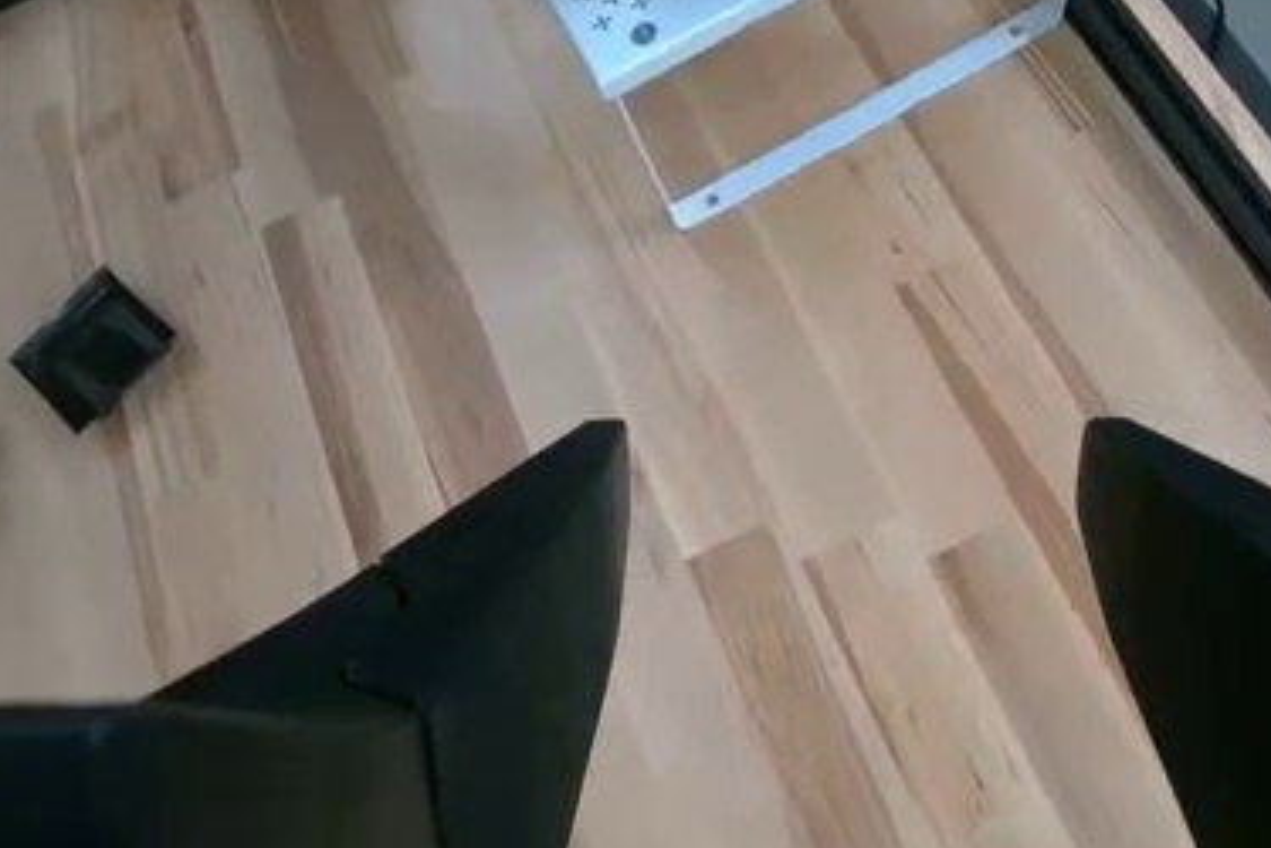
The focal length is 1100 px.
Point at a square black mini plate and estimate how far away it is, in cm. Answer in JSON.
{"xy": [93, 351], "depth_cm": 52.3}
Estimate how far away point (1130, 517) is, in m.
0.093
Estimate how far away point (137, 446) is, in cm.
51.8
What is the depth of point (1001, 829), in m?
0.407
